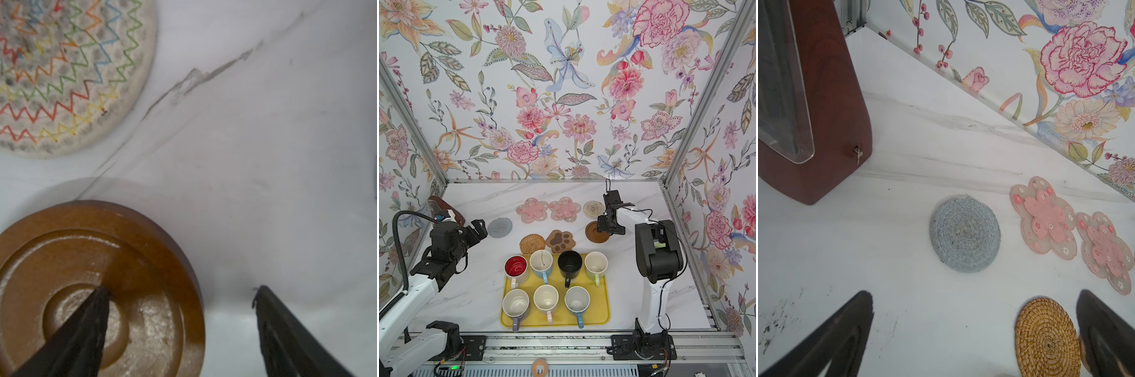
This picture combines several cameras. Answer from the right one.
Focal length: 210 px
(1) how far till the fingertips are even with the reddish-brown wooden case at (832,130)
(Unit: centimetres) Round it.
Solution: I'd say 15 cm.
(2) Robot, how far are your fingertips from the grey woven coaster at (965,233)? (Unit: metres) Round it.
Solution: Around 0.21 m, I'd say.
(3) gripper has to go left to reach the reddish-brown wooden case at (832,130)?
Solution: Yes
